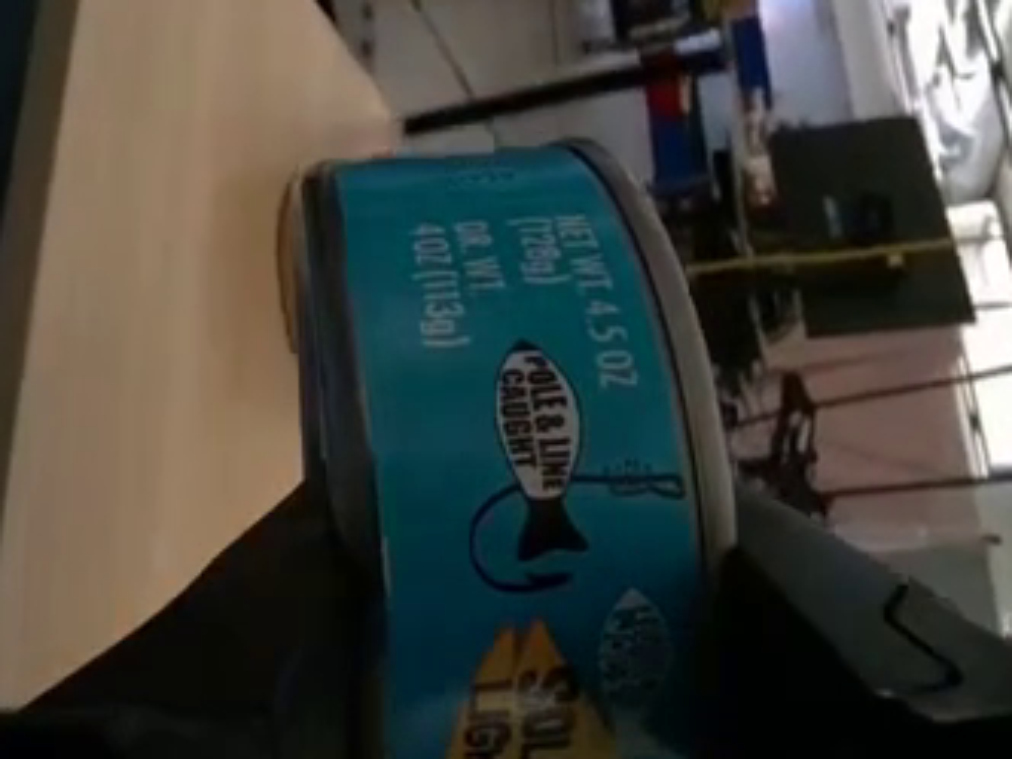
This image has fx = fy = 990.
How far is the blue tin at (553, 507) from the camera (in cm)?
8.5
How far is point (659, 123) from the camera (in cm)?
548.5
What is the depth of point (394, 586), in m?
0.081
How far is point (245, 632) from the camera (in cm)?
6.5
